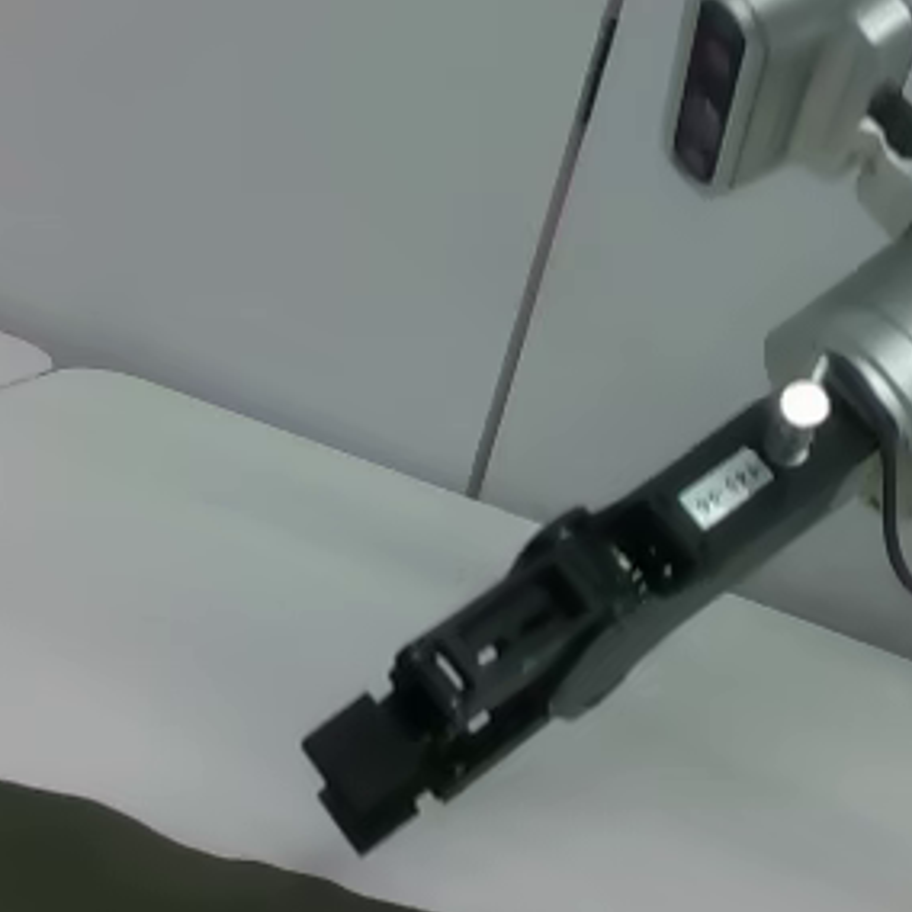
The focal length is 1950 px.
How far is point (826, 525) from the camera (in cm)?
77.2
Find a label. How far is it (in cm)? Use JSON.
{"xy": [727, 489], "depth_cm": 46.6}
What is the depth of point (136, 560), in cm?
64.2
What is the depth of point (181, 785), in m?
0.51
